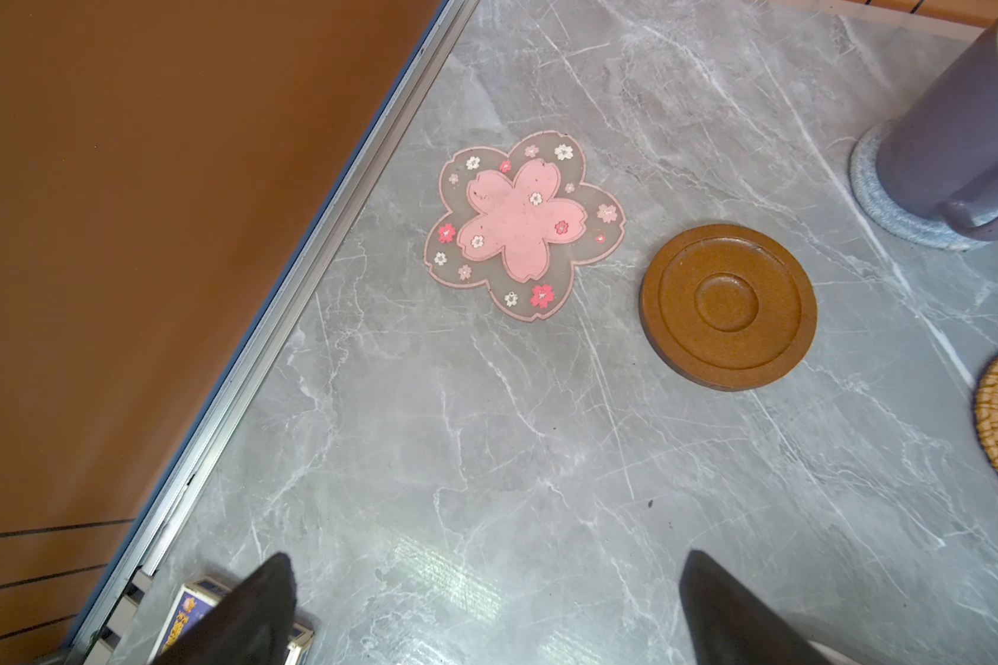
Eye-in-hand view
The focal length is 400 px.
is the brown ringed coaster seen at (729,307) on the gripper's right side
A) No
B) Yes
Answer:
B) Yes
If you want to line up with the pink flower coaster seen at (528,223), is it a left or a right move?
A) left
B) right
Answer:
B) right
For the gripper to line up with the grey-blue coaster seen at (930,233), what vertical move in the gripper's frame is needed?
A) up by 0.033 metres
B) down by 0.033 metres
Answer:
A) up by 0.033 metres
Does reaching the grey-blue coaster seen at (930,233) mean moving the hand left or right?
A) right
B) left
Answer:
A) right
Distance from the jaw tips to the brown ringed coaster seen at (729,307) along the approach axis?
A) 0.057 metres
B) 0.191 metres
C) 0.031 metres
D) 0.105 metres
Answer:
B) 0.191 metres
Along the approach axis, how far is the pink flower coaster seen at (528,223) ahead of the jaws?
A) 0.073 metres
B) 0.137 metres
C) 0.258 metres
D) 0.485 metres
Answer:
C) 0.258 metres
